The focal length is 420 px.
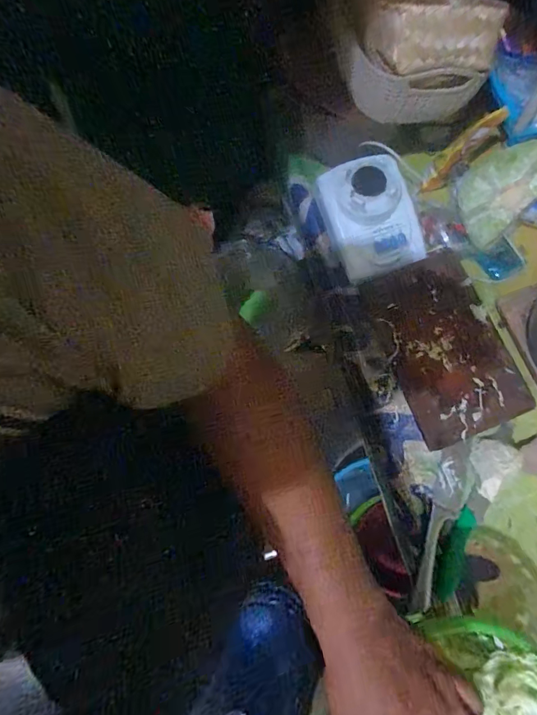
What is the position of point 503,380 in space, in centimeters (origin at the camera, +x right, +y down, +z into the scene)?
(34.7, 2.9, 56.1)

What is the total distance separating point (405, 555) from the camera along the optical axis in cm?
59.1

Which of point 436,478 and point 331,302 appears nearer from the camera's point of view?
point 436,478

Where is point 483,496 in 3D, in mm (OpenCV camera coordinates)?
(312, 192, 571)

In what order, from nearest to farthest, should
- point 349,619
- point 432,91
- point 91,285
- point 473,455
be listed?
point 91,285
point 349,619
point 432,91
point 473,455

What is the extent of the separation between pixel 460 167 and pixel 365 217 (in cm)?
24.7

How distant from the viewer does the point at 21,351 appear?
0.30 meters

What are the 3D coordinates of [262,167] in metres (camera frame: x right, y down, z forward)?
(-0.001, -0.354, 0.733)

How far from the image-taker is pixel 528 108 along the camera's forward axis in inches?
22.22

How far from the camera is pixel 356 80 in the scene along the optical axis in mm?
494

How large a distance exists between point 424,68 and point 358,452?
54.4 cm

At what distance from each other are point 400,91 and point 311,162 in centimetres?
23.7

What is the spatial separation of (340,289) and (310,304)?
5.9 cm

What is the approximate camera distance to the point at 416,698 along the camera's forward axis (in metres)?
0.30

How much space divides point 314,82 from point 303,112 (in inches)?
2.32

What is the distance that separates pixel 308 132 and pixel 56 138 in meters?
0.54

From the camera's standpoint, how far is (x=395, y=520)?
0.61 m

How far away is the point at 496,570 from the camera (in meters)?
0.57

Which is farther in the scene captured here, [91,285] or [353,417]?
[353,417]

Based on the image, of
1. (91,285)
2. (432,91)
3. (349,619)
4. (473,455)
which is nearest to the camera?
(91,285)

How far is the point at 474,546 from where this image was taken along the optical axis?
58.2cm

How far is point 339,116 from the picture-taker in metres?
0.61

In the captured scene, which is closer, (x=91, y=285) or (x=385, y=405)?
(x=91, y=285)
